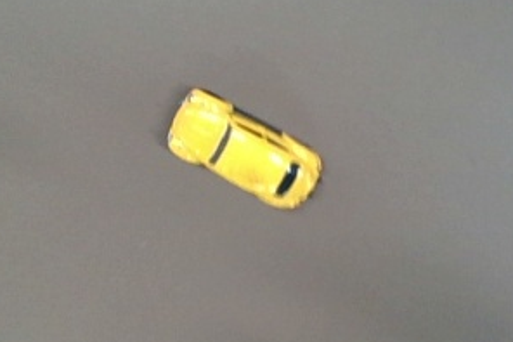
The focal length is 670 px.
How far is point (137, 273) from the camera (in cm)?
50.4
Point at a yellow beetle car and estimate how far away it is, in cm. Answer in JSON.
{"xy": [212, 132], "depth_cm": 44.3}
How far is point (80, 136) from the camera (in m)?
0.48
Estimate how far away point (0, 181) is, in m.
0.50
